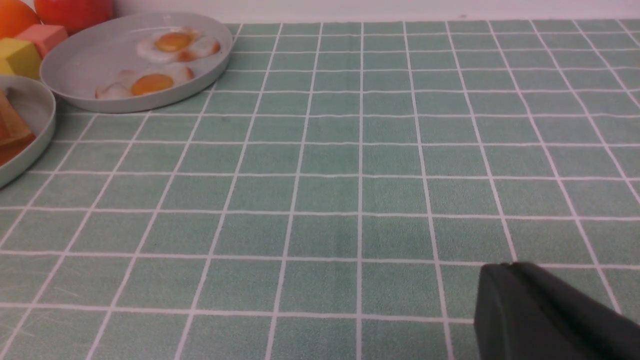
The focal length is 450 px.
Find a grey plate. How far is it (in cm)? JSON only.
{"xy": [83, 63], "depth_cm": 47.8}
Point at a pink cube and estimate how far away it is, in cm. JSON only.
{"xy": [45, 35], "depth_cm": 46.3}
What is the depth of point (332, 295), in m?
0.27
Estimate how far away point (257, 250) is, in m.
0.29
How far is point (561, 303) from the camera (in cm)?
9.1
